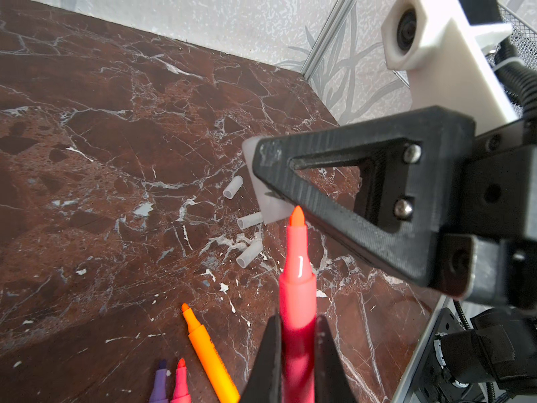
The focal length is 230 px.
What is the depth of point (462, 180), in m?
0.087
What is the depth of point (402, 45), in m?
0.127
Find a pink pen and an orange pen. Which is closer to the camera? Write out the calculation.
Pink pen: pixel (297, 281), depth ≈ 8.3 cm
Orange pen: pixel (223, 385), depth ≈ 20.0 cm
Depths: 8.3 < 20.0
Answer: pink pen
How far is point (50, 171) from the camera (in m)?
0.230
